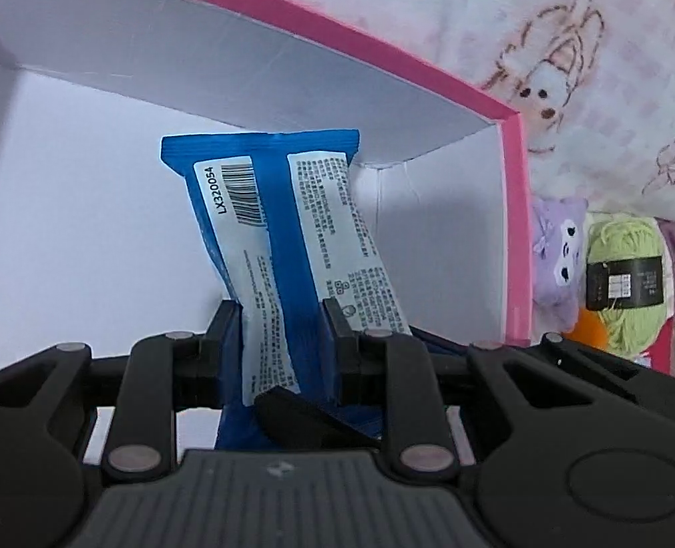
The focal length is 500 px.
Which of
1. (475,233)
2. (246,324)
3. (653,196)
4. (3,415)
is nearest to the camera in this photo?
(3,415)

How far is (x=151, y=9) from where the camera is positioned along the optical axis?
147 millimetres

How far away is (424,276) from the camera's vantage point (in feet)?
0.773

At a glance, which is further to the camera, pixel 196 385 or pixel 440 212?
pixel 440 212

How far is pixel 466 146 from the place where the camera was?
0.696 ft

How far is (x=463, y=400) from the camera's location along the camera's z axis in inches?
3.91

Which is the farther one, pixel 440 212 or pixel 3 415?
pixel 440 212

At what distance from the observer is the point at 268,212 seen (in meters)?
0.159

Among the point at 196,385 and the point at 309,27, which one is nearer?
the point at 196,385

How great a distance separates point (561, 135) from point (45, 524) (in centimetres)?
35.3

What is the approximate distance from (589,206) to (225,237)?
1.139 ft

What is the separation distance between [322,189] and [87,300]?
97 mm

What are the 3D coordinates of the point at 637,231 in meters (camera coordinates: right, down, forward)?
(0.269, -0.028, 0.389)

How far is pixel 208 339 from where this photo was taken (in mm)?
111

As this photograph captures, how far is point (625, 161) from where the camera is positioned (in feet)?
1.233

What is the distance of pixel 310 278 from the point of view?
0.160 m

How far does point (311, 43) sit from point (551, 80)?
18.8cm

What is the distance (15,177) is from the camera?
15.8cm

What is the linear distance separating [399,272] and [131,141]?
0.140 metres

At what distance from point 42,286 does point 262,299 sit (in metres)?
0.085

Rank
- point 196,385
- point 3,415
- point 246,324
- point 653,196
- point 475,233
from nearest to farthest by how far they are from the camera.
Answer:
point 3,415 → point 196,385 → point 246,324 → point 475,233 → point 653,196

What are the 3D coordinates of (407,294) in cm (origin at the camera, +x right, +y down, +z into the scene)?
(3.4, 1.0, 24.4)

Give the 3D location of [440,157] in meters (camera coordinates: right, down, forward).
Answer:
(0.048, -0.052, 0.224)
